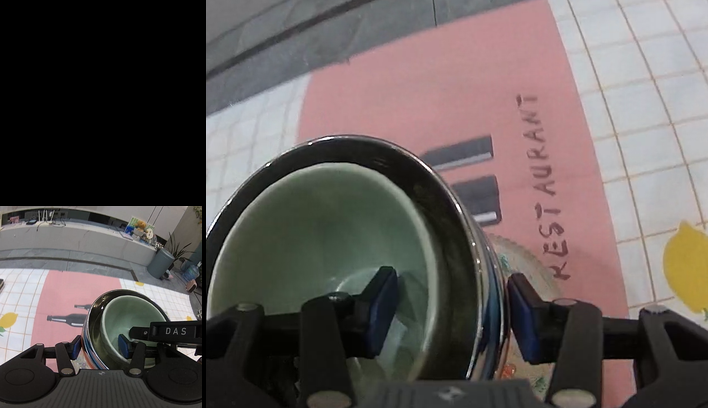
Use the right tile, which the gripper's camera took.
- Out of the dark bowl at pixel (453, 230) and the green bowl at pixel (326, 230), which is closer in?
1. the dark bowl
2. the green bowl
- 1.
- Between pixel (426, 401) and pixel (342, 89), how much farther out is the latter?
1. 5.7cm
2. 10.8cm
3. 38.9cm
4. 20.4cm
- 3.
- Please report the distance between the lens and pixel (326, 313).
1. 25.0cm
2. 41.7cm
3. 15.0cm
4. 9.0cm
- 4.
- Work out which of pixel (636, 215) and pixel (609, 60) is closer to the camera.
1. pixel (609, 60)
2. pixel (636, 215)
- 2.
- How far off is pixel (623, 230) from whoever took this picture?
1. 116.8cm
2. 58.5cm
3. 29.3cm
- 3.
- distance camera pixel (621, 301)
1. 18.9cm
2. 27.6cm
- 2.
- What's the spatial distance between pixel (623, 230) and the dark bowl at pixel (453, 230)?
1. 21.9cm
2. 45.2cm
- 1.
